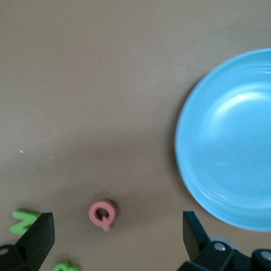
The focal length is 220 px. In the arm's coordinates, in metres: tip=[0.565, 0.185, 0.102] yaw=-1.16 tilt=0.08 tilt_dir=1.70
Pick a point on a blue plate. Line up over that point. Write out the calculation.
Blue plate: at (255, 141)
Going straight down, the gripper lands at: (129, 175)
Gap right in the picture ≈ 0.149 m
Gap up in the picture ≈ 0.042 m
Picture right, in the arm's axes = (cos(yaw), sin(yaw)) = (cos(-1.16), sin(-1.16)) = (0.399, -0.917)
Picture up, in the arm's axes = (-sin(yaw), cos(yaw)) = (0.917, 0.399)
Move = gap right × picture right + gap up × picture up = 0.149 × (0.399, -0.917) + 0.042 × (0.917, 0.399) = (0.098, -0.120) m
New position = tip + move = (0.565, 0.185) + (0.098, -0.120) = (0.663, 0.065) m
Length of the move = √(0.098² + (-0.120)²) = 0.155 m
Lined up before the move (within 0.02 m)? 0.155 ≥ 0.02, so no
